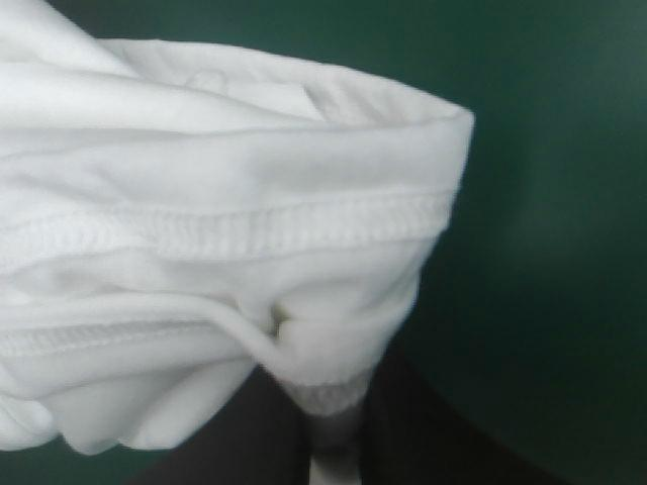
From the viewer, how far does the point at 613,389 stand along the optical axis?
0.102 m

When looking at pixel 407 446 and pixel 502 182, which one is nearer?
pixel 407 446

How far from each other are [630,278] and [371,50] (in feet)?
0.251

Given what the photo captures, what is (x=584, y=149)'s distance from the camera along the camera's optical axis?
101 mm

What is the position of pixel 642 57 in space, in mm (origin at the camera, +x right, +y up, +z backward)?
(59, 30, -94)

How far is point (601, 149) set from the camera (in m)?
0.100

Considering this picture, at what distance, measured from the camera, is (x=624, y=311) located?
0.329 ft

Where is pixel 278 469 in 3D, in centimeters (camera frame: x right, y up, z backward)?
(-0.5, -3.1, -6.2)

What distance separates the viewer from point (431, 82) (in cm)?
11.6

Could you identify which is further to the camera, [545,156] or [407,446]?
[545,156]

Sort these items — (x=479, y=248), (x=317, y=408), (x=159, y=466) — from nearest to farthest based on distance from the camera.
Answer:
1. (x=159, y=466)
2. (x=317, y=408)
3. (x=479, y=248)

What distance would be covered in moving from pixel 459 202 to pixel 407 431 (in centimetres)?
6.0

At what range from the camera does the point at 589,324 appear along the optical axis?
10.4cm

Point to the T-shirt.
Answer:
(253, 232)

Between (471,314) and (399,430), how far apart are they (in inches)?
2.03

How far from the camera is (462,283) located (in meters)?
0.118

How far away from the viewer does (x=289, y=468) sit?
2.49 inches

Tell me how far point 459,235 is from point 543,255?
0.72 inches
